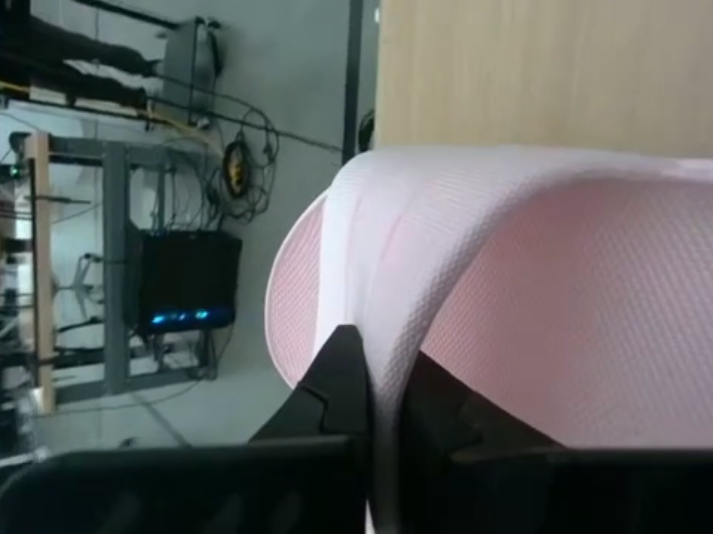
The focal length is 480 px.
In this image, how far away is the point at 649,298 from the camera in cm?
12.7

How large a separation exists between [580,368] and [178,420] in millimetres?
3236

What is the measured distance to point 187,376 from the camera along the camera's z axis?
101.00 inches

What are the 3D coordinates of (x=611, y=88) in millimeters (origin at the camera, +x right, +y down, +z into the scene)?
(75, -53, 145)

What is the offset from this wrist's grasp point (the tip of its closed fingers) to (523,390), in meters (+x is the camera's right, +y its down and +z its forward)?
(0.044, 0.016, 0.032)

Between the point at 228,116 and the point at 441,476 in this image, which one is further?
the point at 228,116

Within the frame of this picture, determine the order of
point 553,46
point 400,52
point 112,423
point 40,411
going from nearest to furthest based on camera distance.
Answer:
point 553,46
point 400,52
point 40,411
point 112,423

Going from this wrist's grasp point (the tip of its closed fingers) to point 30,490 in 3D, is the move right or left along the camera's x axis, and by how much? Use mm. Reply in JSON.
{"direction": "left", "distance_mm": 29}

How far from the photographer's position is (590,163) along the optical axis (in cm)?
8.1

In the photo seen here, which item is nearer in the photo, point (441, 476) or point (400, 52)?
point (441, 476)

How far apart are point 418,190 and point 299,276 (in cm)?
8.0

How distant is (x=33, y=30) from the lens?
204.8cm

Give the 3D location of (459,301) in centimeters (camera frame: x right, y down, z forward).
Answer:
(3.0, 1.0, 14.3)

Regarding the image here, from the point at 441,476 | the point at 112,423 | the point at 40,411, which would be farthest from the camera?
the point at 112,423

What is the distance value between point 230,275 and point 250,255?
6.13 inches

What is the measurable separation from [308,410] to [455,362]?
0.08 m

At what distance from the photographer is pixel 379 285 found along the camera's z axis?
96 millimetres

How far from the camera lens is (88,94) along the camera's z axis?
2.24 metres

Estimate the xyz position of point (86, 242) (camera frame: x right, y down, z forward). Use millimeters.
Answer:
(-1402, -127, 2424)

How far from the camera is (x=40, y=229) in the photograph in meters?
1.98

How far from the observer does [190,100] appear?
97.61 inches

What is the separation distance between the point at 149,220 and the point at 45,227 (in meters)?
0.53

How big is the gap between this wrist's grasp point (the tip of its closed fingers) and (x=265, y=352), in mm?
2192

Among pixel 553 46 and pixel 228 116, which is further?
pixel 228 116

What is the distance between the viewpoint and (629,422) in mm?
138

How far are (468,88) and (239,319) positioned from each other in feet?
7.63

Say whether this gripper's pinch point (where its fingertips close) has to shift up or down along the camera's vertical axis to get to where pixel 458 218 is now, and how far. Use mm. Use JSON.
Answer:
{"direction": "up", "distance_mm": 28}
